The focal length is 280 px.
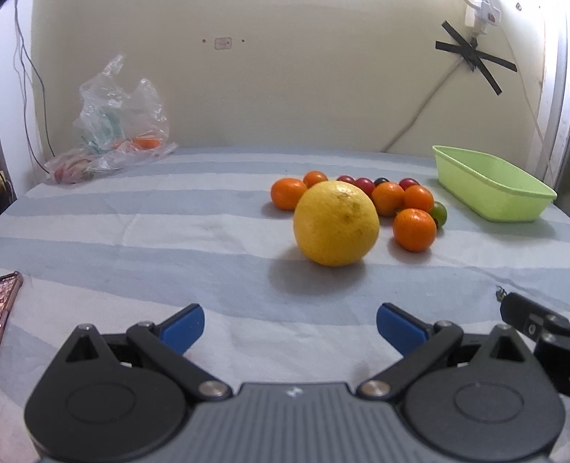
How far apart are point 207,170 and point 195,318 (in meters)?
0.30

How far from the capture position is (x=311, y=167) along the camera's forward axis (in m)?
0.40

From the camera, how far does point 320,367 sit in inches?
5.58

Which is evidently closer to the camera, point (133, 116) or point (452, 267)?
point (452, 267)

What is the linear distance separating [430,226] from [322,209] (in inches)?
4.13

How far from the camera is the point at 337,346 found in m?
0.15

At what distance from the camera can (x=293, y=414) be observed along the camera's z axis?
4.8 centimetres

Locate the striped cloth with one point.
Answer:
[140, 224]

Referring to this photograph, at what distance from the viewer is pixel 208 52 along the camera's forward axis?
0.43 metres

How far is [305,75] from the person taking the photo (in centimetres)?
45.4

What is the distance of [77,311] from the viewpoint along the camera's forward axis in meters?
0.17

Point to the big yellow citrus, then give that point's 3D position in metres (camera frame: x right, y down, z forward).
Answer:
[336, 224], at (0.035, -0.005, 0.185)

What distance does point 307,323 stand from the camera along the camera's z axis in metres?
0.17

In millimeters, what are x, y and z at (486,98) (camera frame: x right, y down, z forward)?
(437, -298, 431)

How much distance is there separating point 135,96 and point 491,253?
0.61m

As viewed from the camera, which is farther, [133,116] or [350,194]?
[133,116]

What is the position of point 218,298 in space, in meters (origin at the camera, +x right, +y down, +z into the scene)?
(-0.047, 0.047, 0.187)

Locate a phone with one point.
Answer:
(3, 306)

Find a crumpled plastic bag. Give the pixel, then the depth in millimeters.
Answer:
(118, 117), 439 millimeters

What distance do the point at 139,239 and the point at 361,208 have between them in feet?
0.67

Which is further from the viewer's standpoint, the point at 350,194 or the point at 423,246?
the point at 423,246
